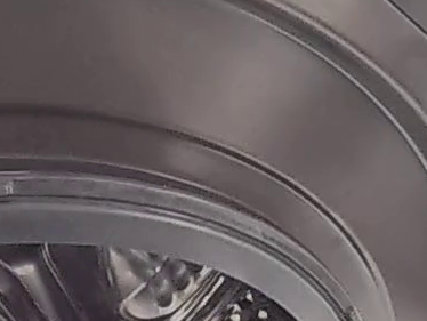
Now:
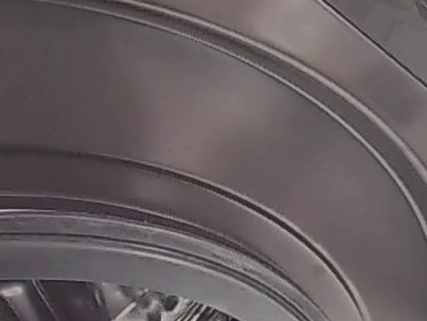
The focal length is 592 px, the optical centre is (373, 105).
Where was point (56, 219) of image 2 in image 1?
[76, 182]
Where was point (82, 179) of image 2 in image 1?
[103, 142]
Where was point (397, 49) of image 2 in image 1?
[420, 16]
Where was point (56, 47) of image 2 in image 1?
[79, 6]
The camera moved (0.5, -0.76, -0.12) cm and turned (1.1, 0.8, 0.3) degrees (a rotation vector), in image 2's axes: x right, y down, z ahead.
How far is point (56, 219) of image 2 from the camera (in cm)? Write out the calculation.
Match in image 1: (76, 182)
Lens distortion: too large to triangulate
Depth by eye ≈ 16.1 cm
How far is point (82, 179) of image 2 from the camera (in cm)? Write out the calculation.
Match in image 1: (103, 142)
Lens distortion: too large to triangulate
Depth by eye ≈ 16.8 cm
